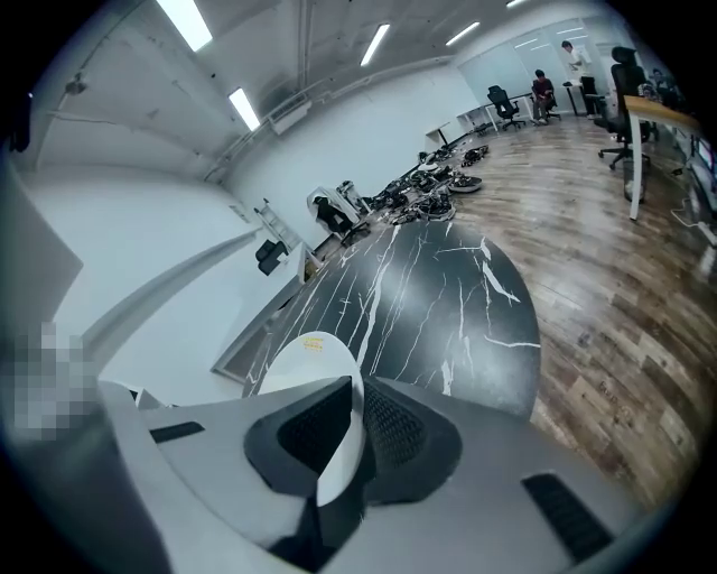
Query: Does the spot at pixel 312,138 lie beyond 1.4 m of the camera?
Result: Yes.
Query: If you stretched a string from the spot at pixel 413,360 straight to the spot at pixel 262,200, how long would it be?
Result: About 4.73 m.
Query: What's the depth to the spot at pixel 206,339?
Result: About 1.04 m.
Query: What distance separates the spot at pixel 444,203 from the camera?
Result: About 1.71 m.
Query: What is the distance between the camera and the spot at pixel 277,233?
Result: About 3.91 m.
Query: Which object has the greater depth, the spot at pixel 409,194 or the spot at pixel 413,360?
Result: The spot at pixel 409,194.
